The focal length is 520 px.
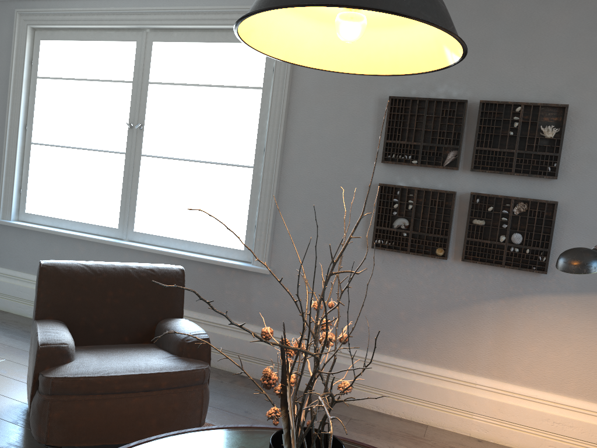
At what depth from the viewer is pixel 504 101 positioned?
2.97 meters

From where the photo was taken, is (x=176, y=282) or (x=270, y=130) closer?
(x=176, y=282)

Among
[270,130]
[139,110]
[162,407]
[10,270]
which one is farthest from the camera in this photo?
[10,270]

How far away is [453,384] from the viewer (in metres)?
3.14

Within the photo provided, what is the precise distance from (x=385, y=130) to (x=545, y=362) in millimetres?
1674

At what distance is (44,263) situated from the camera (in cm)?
277

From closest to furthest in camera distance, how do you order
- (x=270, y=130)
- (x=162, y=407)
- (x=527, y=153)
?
1. (x=162, y=407)
2. (x=527, y=153)
3. (x=270, y=130)

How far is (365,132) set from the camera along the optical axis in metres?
3.34

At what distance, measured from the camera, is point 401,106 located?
3.19 metres

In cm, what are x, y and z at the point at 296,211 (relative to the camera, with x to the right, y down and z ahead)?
(-1, -6, 352)

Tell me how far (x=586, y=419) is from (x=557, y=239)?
1.01m

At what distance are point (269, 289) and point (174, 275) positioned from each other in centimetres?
77

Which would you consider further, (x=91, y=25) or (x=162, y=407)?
(x=91, y=25)

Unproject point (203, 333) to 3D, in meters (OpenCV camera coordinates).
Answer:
(-0.49, 0.58, 2.66)

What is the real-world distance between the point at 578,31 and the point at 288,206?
200cm

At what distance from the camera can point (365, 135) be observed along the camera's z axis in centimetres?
334

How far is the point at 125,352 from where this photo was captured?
2645 mm

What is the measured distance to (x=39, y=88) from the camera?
14.9ft

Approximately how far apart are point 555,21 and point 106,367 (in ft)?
9.82

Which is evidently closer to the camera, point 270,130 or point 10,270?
point 270,130

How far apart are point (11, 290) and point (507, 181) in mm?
4015

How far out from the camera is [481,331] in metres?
3.10

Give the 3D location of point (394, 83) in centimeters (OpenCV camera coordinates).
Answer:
(61, -87, 327)
